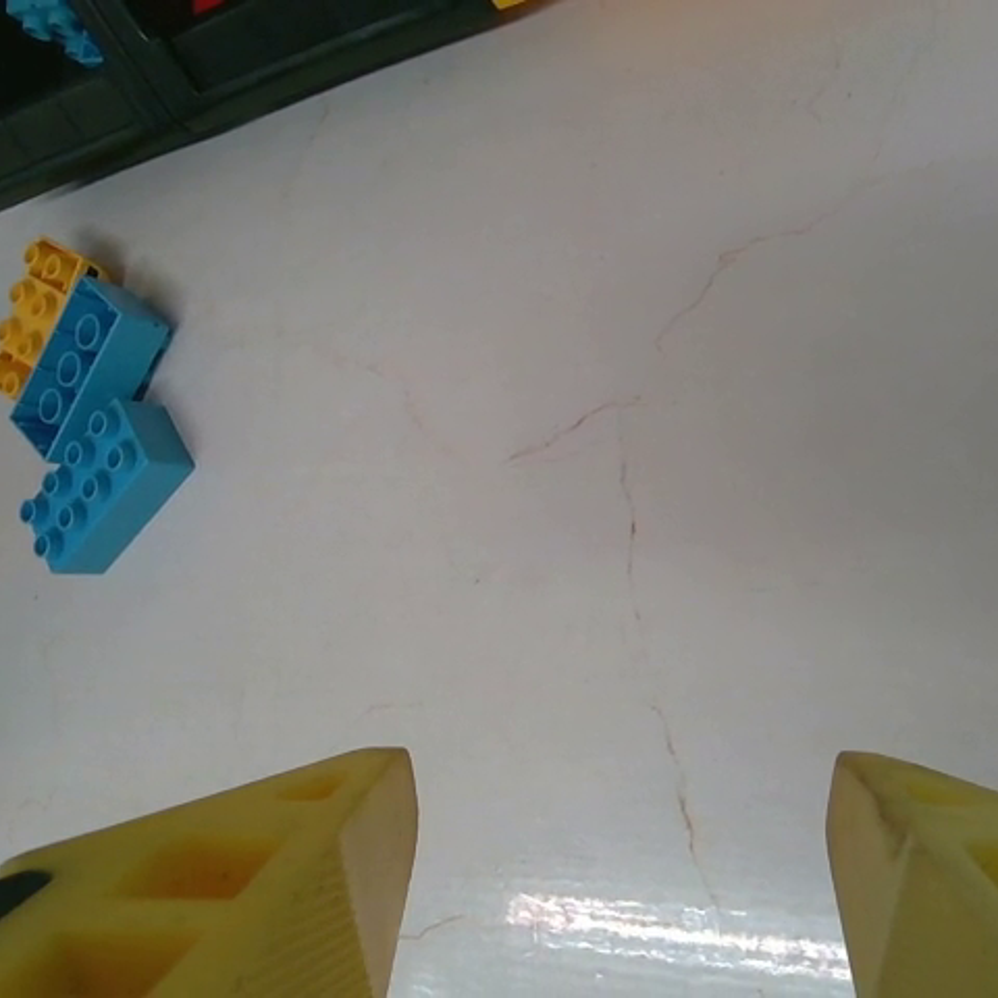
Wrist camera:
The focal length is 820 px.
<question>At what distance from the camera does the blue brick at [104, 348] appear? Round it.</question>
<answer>Roughly 29 cm</answer>
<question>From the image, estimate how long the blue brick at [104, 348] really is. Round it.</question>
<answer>Roughly 7 cm</answer>
